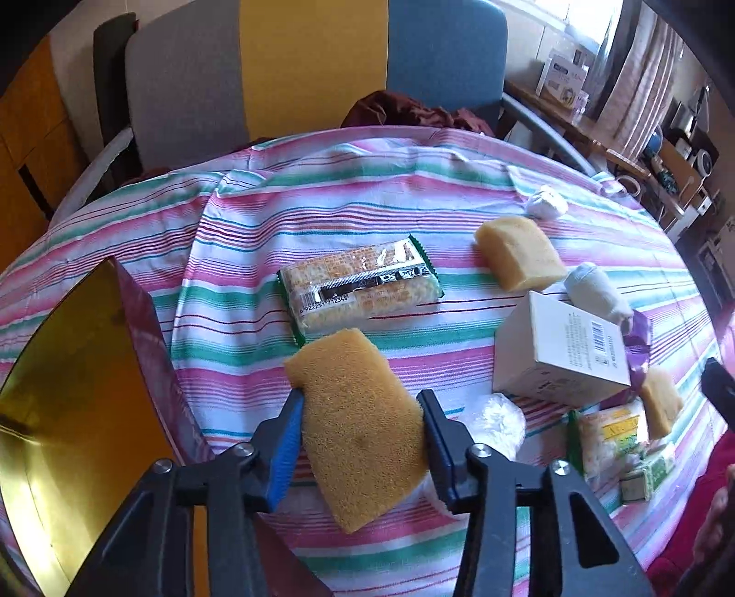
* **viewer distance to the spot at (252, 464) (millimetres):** 74
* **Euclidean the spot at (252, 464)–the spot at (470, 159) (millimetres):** 350
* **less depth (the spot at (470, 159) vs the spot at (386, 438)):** spot at (386, 438)
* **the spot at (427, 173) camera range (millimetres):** 255
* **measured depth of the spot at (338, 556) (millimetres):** 115
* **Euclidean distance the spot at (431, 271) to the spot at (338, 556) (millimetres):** 193
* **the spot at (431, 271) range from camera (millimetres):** 195
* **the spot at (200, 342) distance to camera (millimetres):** 166
